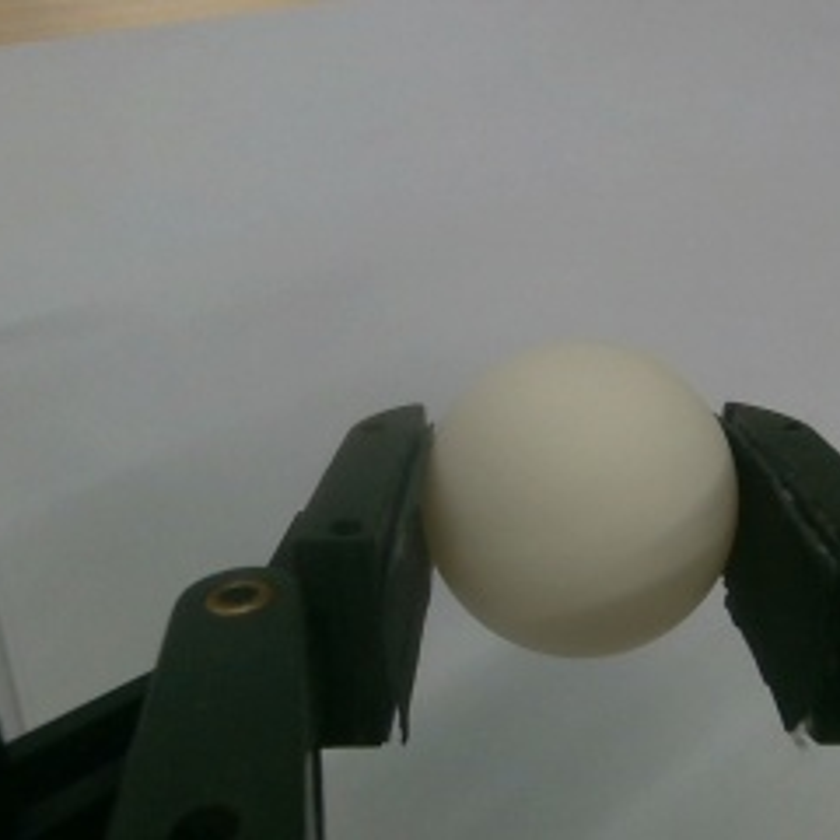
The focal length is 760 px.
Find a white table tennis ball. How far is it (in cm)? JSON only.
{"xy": [579, 491], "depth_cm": 7.2}
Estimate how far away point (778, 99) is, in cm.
32.2
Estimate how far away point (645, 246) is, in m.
0.26
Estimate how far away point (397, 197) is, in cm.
24.8
